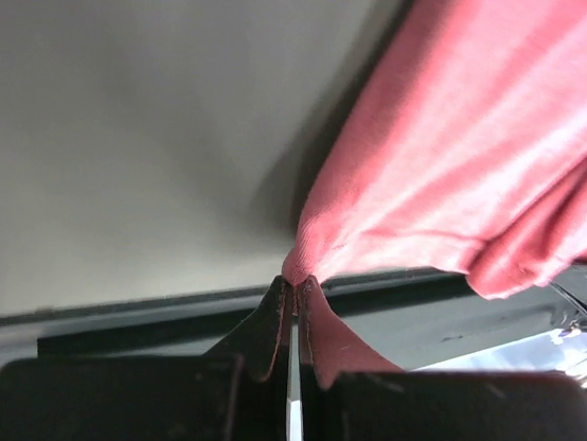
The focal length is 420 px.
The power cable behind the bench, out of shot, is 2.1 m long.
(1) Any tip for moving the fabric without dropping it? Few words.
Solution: Keep jaws closed, move slowly
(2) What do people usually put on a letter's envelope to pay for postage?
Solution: A postage stamp
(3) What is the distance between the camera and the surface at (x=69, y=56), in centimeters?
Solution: 8.0 centimetres
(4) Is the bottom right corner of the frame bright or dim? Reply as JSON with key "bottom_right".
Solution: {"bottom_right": "bright"}
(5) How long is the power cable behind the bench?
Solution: The power cable behind the bench is 2.1 m long.
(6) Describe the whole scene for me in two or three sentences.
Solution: A dark two-fingered gripper reaches in from the bottom and holds a piece of pinkish-red fabric at its tip. The fabric spreads up to the right over a plain grey surface. A dark strip runs along the lower edge of that surface, with a brighter area at the lower right.
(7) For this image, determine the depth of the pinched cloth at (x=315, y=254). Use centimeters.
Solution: 14.9 centimetres
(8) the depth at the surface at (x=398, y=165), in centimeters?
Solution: 13.2 centimetres
